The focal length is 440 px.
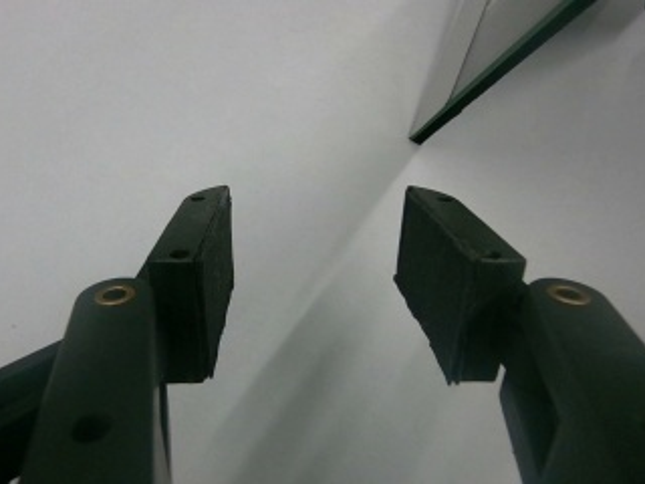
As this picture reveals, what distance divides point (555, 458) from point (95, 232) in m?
0.146

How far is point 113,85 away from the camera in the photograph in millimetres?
185

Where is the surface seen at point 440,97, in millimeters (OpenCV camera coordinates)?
(49, -61, 189)

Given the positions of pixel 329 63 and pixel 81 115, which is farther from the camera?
pixel 329 63

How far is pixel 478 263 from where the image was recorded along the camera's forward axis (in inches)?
3.11

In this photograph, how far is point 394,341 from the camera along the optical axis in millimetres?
136

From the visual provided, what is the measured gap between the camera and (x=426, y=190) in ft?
0.356

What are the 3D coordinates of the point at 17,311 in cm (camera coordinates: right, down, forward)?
(-9.8, 2.2, 13.3)

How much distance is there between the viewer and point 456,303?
0.277ft

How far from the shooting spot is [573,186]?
6.68 inches

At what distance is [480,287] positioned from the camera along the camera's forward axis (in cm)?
8.1

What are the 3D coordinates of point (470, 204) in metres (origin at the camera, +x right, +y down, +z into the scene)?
(0.053, -0.014, 0.163)

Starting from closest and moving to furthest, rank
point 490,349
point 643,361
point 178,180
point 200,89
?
point 643,361 → point 490,349 → point 178,180 → point 200,89

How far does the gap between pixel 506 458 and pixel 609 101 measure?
6.12 inches

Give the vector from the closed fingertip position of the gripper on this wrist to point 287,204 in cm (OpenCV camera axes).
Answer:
(-1.0, -0.9, 5.1)

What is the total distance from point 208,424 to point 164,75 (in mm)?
148

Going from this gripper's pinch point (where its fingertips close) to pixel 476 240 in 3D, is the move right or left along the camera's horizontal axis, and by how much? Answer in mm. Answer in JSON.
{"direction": "right", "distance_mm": 32}

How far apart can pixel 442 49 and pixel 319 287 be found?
13.3 cm

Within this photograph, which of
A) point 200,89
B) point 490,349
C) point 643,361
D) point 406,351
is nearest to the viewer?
point 643,361

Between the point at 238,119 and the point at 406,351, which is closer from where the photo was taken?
the point at 406,351

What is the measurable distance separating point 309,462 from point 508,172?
0.125 meters

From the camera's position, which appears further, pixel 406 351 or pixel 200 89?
pixel 200 89

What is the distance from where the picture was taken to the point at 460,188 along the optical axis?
16.7 centimetres

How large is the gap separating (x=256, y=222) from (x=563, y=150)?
0.405 feet

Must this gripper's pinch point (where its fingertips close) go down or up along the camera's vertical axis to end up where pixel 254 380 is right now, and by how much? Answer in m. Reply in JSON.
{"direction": "down", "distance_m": 0.045}

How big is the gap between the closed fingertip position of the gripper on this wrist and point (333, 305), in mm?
42

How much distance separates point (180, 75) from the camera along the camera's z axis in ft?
0.623
